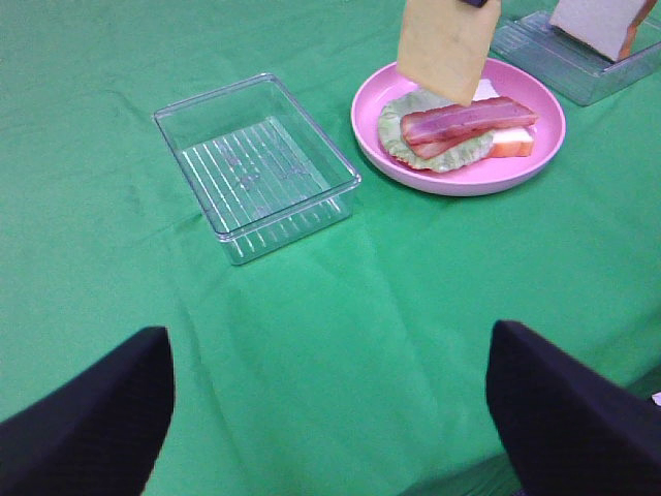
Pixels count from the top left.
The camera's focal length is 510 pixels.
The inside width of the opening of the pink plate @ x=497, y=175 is 0.200m.
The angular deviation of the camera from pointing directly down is 38 degrees.
